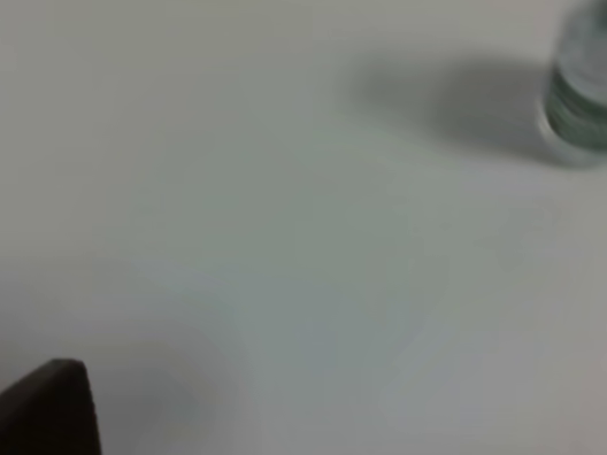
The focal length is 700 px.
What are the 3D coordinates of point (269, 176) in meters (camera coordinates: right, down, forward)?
(-0.019, -0.029, 0.397)

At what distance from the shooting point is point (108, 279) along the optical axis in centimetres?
39.5

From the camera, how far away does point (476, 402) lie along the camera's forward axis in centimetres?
32.4

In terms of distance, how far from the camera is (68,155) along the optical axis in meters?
0.436

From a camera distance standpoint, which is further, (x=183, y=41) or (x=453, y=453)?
(x=183, y=41)

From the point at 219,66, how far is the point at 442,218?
0.174m

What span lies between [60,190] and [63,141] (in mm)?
34

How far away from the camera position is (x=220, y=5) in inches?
17.98

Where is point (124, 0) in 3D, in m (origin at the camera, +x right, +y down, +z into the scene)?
(-0.120, -0.153, 0.477)

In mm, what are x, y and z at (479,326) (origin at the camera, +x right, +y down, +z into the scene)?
(85, 48, 337)

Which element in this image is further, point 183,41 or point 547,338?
point 183,41

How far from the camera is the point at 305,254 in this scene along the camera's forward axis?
0.373 meters

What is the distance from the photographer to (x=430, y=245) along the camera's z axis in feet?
1.177

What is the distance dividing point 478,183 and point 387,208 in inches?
1.93

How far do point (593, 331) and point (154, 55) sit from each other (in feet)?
1.006

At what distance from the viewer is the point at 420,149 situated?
0.382 metres

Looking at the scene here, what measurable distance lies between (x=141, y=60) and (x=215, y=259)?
0.500 ft

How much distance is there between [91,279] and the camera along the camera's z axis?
39.8 centimetres

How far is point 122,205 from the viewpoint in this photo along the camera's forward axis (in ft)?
1.354

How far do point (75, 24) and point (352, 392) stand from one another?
312 mm

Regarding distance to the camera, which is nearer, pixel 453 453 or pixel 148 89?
pixel 453 453
